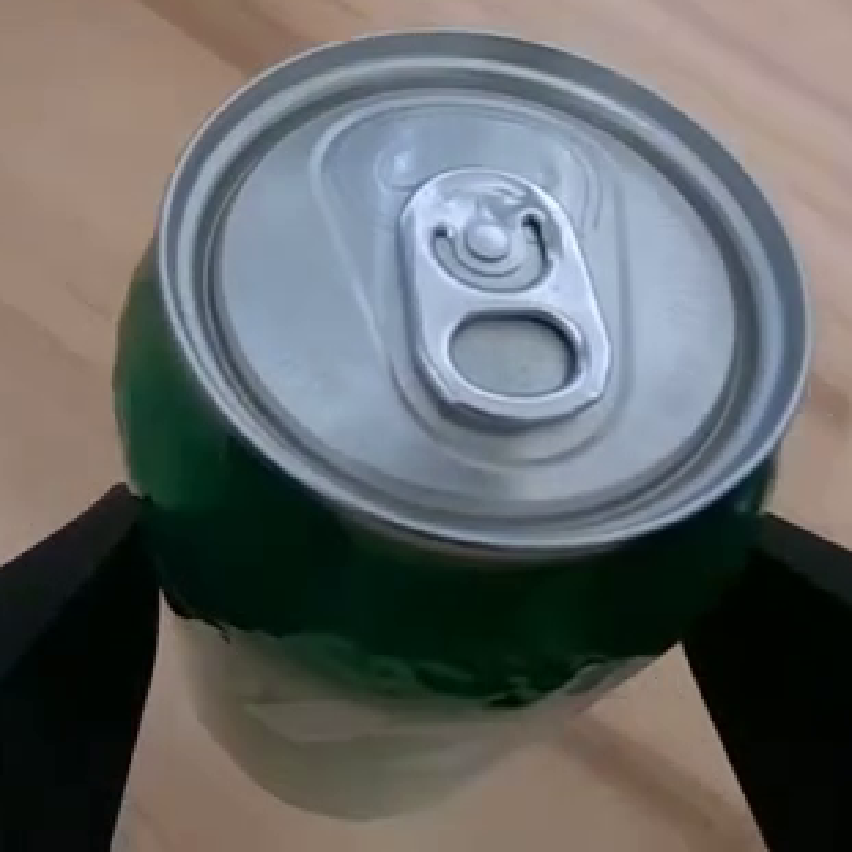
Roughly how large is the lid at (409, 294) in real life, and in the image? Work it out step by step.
Real size ≈ 5.8 cm
Endpoints: (165, 294), (804, 294)
Size in the image = 804 - 165 = 639 px
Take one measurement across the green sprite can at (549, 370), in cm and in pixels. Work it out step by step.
Real size ≈ 6.4 cm
Endpoints: (143, 497), (805, 291)
Size in the image = sqrt((805 - 143)^2 + (497 - 291)^2) = 693 px
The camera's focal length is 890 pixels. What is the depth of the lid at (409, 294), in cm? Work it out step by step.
Distance = focal length * real size / size in the image = 890 * 5.8 / 639 = 8.1 cm
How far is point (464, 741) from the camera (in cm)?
9.0
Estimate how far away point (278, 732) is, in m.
0.099
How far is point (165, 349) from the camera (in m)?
0.078
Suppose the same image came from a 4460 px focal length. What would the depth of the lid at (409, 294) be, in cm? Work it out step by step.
Distance = focal length * real size / size in the image = 4460 * 5.8 / 639 = 40.5 cm
